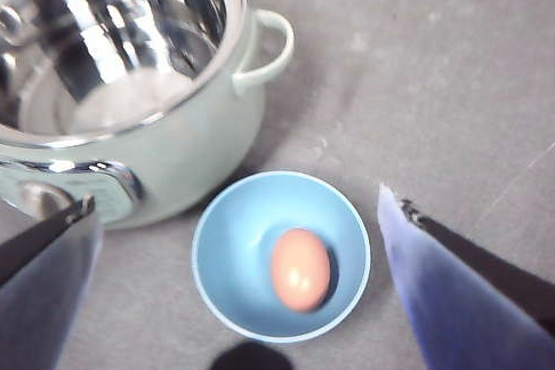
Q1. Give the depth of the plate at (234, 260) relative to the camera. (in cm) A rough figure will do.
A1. Its depth is about 39 cm.

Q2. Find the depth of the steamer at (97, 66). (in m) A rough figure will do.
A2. Somewhere near 0.49 m.

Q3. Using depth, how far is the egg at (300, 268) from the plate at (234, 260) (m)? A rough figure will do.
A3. My estimate is 0.06 m.

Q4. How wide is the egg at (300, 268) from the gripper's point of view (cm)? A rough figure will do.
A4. The egg at (300, 268): about 4 cm.

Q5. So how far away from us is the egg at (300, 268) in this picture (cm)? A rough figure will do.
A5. Around 35 cm.

